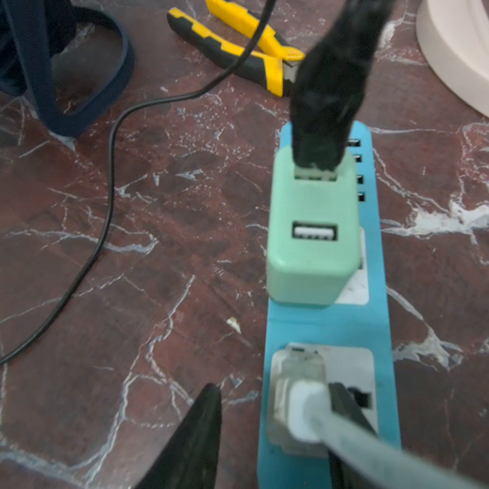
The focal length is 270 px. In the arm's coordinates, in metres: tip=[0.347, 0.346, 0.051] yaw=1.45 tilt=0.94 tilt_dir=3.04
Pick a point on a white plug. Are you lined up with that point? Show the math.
White plug: at (300, 406)
Going straight down, the gripper lands at: (273, 397)
Error right in the picture ≈ 0.007 m
Error up in the picture ≈ -0.002 m
Picture right, in the arm's axes = (cos(yaw), sin(yaw)) = (cos(1.45), sin(1.45)) = (0.121, 0.993)
Picture up, in the arm's axes = (-sin(yaw), cos(yaw)) = (-0.993, 0.121)
Move = error right × picture right + error up × picture up = 0.007 × (0.121, 0.993) + (-0.002) × (-0.993, 0.121) = (0.003, 0.007) m
Target = tip + move = (0.347, 0.346) + (0.003, 0.007) = (0.350, 0.353) m
Distance to move = √(0.003² + 0.007²) = 0.008 m
Lined up (within 0.02 m)? 0.008 < 0.02, so yes
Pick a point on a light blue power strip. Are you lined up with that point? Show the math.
Light blue power strip: at (327, 326)
Going straight down, the gripper lands at: (273, 397)
Error right in the picture ≈ 0.021 m
Error up in the picture ≈ 0.023 m
Picture right, in the arm's axes = (cos(yaw), sin(yaw)) = (cos(1.45), sin(1.45)) = (0.121, 0.993)
Picture up, in the arm's axes = (-sin(yaw), cos(yaw)) = (-0.993, 0.121)
Move = error right × picture right + error up × picture up = 0.021 × (0.121, 0.993) + 0.023 × (-0.993, 0.121) = (-0.020, 0.024) m
Target = tip + move = (0.347, 0.346) + (-0.020, 0.024) = (0.327, 0.370) m
Distance to move = √((-0.020)² + 0.024²) = 0.031 m
Lined up (within 0.02 m)? 0.031 ≥ 0.02, so no
